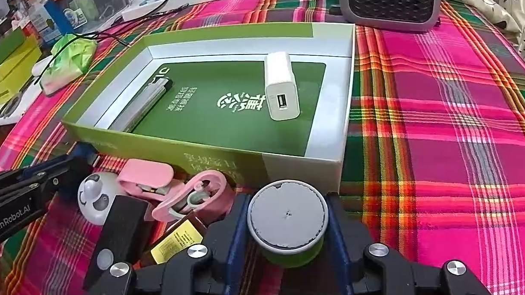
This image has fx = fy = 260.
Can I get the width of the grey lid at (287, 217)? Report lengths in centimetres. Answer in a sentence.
The grey lid at (287, 217) is roughly 3.1 centimetres across.
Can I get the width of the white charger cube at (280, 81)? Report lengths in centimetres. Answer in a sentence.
The white charger cube at (280, 81) is roughly 2.0 centimetres across.
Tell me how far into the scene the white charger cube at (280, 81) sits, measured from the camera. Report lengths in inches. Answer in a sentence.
The white charger cube at (280, 81) sits 6.5 inches from the camera.
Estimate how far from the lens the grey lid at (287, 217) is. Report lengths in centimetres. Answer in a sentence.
The estimated depth of the grey lid at (287, 217) from the camera is 10.5 centimetres.
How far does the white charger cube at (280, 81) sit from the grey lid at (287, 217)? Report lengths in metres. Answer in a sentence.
A string stretched from the grey lid at (287, 217) to the white charger cube at (280, 81) would measure 0.091 metres.
